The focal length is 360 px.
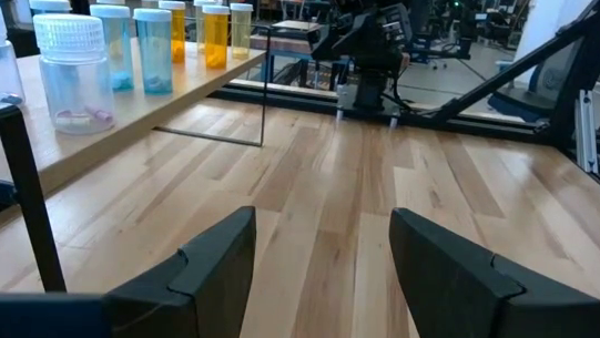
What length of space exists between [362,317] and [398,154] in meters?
0.349

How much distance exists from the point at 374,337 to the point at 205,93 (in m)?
0.246

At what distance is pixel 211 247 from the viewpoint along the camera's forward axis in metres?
0.076

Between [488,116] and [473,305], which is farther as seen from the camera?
[488,116]

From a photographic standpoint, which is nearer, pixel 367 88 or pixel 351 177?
pixel 351 177

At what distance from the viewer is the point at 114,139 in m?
0.210

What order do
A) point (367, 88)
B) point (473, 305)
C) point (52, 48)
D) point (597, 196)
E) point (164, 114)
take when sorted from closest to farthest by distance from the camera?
point (473, 305), point (52, 48), point (164, 114), point (597, 196), point (367, 88)

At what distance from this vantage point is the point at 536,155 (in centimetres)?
63.5

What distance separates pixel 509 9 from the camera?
3.651 m

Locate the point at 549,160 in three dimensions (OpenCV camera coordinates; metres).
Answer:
(0.436, -0.015, 0.625)

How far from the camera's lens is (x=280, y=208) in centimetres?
41.5

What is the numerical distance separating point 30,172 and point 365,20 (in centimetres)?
56.8

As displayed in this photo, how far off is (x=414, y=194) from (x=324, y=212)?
0.135 m

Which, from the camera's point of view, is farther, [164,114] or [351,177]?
[351,177]

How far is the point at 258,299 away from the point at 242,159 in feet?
0.853

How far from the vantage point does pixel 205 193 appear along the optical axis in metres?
0.430

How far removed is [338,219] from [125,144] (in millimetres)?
249

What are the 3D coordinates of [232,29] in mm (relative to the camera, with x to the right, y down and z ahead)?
(-83, -172, 437)

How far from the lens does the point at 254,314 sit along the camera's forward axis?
0.923 feet

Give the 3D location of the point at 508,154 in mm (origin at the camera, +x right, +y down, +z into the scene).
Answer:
(366, -25, 629)

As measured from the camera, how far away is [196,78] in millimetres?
334

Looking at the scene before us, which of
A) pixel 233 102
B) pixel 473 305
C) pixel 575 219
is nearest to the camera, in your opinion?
pixel 473 305

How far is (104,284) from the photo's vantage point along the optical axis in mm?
292
